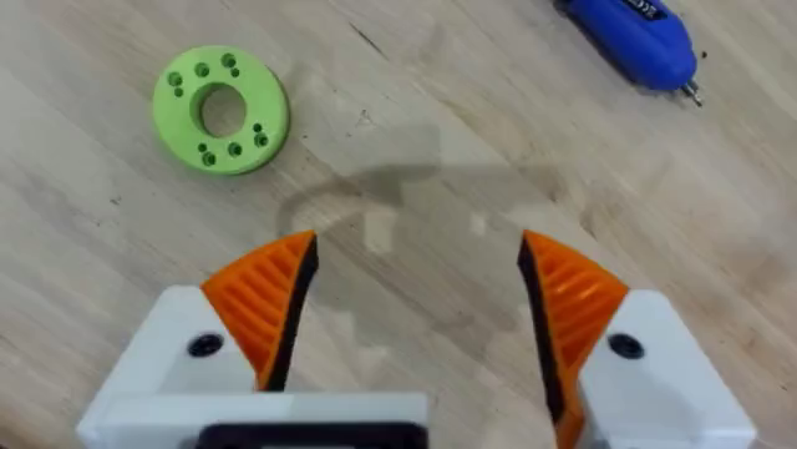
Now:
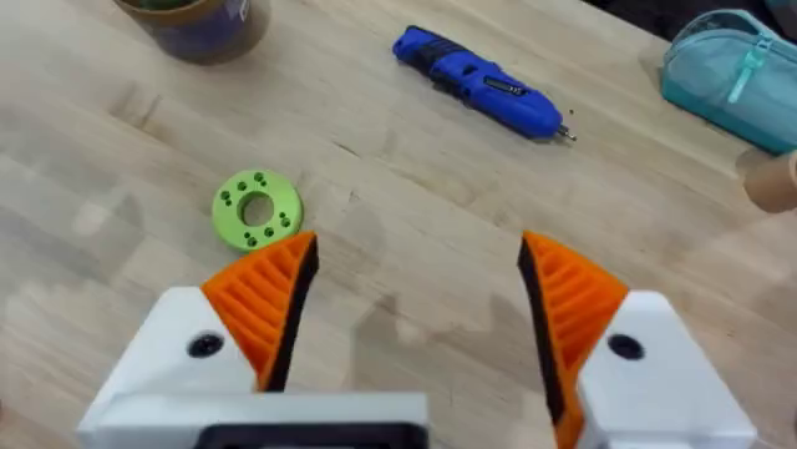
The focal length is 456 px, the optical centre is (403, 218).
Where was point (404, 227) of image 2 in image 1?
[427, 176]
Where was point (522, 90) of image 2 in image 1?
[656, 11]
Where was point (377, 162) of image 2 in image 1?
[410, 72]
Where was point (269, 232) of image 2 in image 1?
[235, 149]
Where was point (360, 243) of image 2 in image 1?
[363, 187]
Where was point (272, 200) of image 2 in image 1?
[244, 101]
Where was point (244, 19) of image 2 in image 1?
out of view
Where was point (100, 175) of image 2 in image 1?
out of view
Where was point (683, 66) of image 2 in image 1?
out of view
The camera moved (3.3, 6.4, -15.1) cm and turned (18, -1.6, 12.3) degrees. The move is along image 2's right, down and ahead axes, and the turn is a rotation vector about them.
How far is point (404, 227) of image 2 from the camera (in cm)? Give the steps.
In image 1: (427, 176)
Lens distortion: small
Corrected for the turn = (427, 176) rotated by (-18, 1.6, -12.3) degrees = (446, 314)
Shift in y = 314 - 227 = 87 px
Pixels from centre = 314 - 218 = 96 px
Depth = (focal length × move down - pixels from centre × move ahead) / shift = (456 × 6.4 - 96 × (-15.1)) / 87 = (2918.4 - (-1449.6)) / 87 = 4368 / 87 = 50.2 cm
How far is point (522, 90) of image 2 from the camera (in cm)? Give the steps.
In image 1: (656, 11)
Lens distortion: small
Corrected for the turn = (656, 11) rotated by (-18, 1.6, -12.3) degrees = (615, 119)
Shift in x = 615 - 522 = 93 px
Pixels from centre = 615 - 403 = 212 px
Depth = (focal length × move right - pixels from centre × move ahead) / shift = (456 × 3.3 - 212 × (-15.1)) / 93 = (1504.8 - (-3201.2)) / 93 = 4706 / 93 = 50.6 cm
